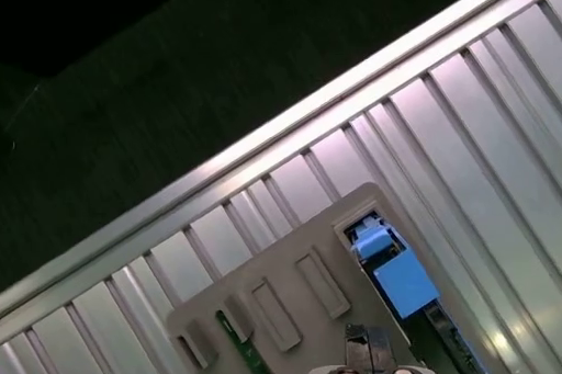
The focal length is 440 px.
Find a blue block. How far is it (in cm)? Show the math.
Location: (402, 278)
Edges: (391, 260), (421, 307)
Size in the image = sqrt((421 - 391)^2 + (307 - 260)^2) = 56 px
Physical size: about 2.6 cm
Distance = focal length * physical size / size in the image = 440 * 2.6 / 56 = 20.4 cm
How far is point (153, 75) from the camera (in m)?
1.177
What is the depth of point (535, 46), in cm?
36.7
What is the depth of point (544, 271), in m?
0.357
